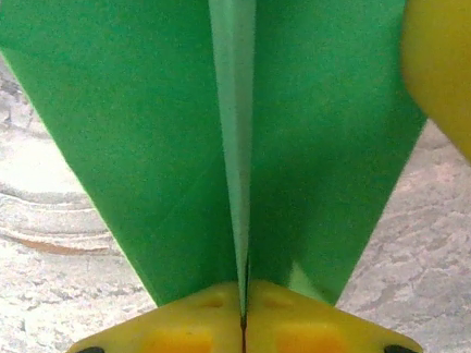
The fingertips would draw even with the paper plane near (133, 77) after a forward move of 0.019 meters.
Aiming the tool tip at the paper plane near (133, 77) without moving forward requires 0.023 meters to the left and 0.045 meters up.
